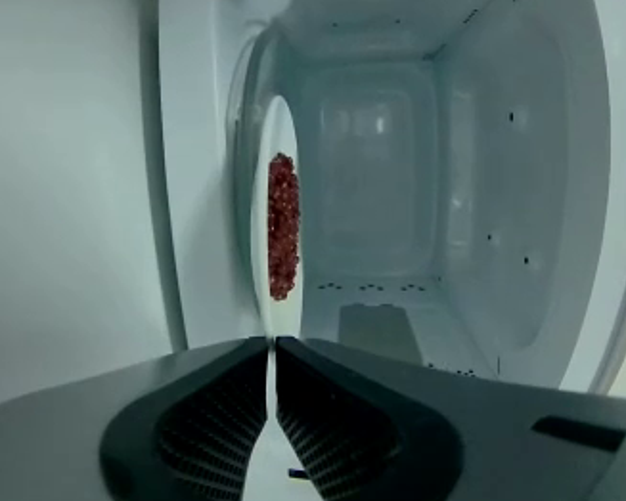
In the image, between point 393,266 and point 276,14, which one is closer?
point 276,14

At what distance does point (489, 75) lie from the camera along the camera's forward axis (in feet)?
0.69

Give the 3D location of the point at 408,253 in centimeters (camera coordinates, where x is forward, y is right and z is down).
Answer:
(38.3, 12.6, 0.6)

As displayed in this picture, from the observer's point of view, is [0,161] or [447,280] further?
[447,280]

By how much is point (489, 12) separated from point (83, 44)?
0.884ft

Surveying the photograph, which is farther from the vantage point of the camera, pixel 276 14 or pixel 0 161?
pixel 276 14

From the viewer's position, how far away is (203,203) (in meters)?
0.12

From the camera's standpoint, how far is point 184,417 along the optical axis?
0.06 metres

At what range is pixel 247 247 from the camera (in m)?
0.14

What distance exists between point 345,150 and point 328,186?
0.171ft

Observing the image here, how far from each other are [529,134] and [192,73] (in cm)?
23.1

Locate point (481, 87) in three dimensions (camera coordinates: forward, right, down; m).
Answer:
(0.230, 0.165, -0.146)

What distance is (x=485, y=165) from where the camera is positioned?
0.26 meters

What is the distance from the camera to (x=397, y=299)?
1.142 ft

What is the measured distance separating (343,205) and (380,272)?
4.06 inches

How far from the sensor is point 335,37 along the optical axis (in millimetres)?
262

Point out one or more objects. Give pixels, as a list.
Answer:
- food (280, 224)
- white plate (272, 144)

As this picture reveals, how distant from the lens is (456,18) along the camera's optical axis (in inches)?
7.73
